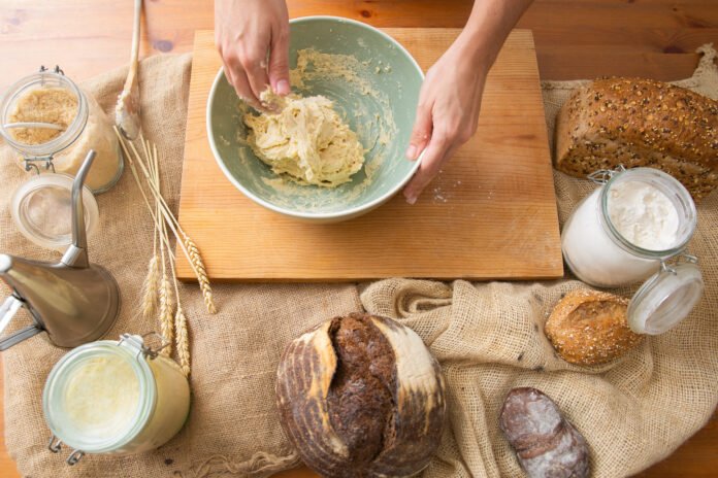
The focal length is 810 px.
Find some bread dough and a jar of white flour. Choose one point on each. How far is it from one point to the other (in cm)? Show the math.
Bread dough: at (304, 140), depth ≈ 90.0 cm
Jar of white flour: at (638, 244), depth ≈ 86.2 cm
Gap in the image plane ≈ 37.4 cm
Depth gap = 90.0 − 86.2 = 3.8 cm
Distance = √(gap in the image plane² + depth gap²) = √(37.4² + 3.8²) = 37.6 cm
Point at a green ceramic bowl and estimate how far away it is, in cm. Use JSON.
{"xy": [355, 109], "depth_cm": 99.5}
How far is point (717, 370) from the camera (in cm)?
89.8
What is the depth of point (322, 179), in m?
0.93
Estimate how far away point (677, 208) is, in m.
0.86
